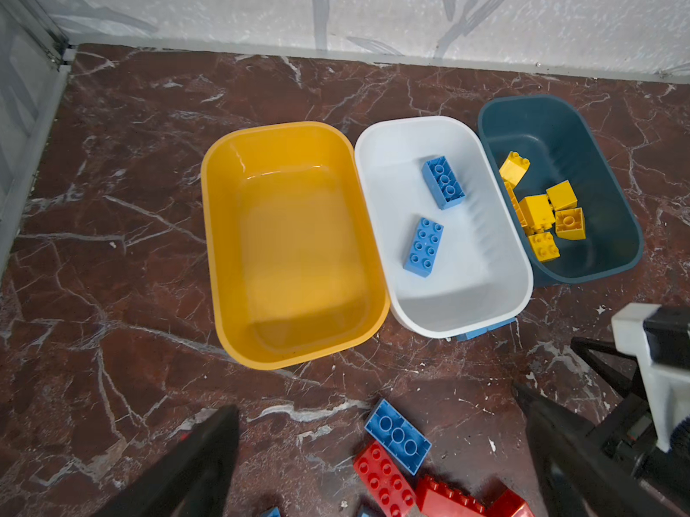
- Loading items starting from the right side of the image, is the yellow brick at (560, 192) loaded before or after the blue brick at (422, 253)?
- Before
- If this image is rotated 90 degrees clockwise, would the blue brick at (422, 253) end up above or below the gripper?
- Below
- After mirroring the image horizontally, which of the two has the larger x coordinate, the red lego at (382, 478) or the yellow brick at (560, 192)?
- The red lego
